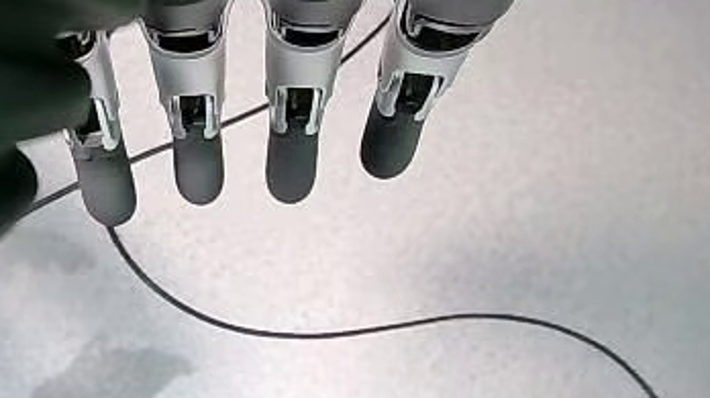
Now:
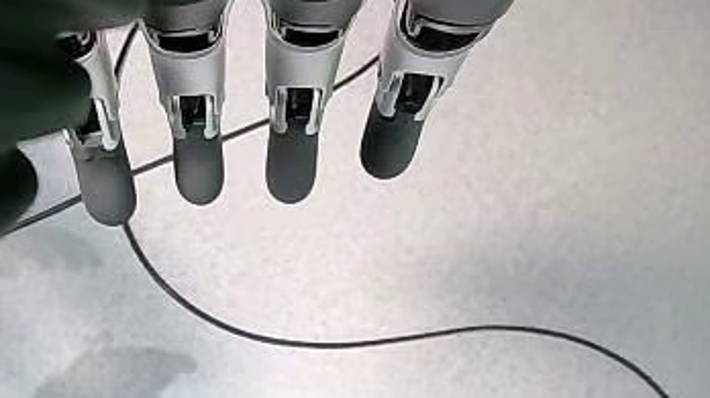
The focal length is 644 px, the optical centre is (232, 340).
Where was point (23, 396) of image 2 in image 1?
[7, 392]
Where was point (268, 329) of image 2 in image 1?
[250, 321]
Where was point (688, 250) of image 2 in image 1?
[663, 236]
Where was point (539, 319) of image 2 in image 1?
[517, 306]
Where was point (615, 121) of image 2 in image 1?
[589, 110]
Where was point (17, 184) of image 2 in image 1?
on the gripper
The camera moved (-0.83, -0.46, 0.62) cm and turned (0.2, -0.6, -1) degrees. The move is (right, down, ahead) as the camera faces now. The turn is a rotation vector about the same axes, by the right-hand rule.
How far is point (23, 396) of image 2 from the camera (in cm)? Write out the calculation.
Same point in image 1: (7, 392)
Lens distortion: small
Corrected for the turn = (7, 392) rotated by (-0.2, 0.6, 1) degrees = (14, 390)
Parallax in x = 14 − 23 = -9 px, too small to triangulate
Depth by eye ≈ 46.9 cm
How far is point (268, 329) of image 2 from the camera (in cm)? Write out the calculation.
Same point in image 1: (250, 321)
Lens distortion: small
Corrected for the turn = (250, 321) rotated by (-0.2, 0.6, 1) degrees = (257, 324)
Parallax in x = 257 − 268 = -11 px
Pixels from centre = 257 − 232 = 25 px
Depth = (focal length × move right − pixels from centre × move ahead) / parallax = (644 × (-0.83) − 25 × 0.62) / (-11) = (-534.52 − 15.5) / (-11) = -550.02 / (-11) = 50.0 cm
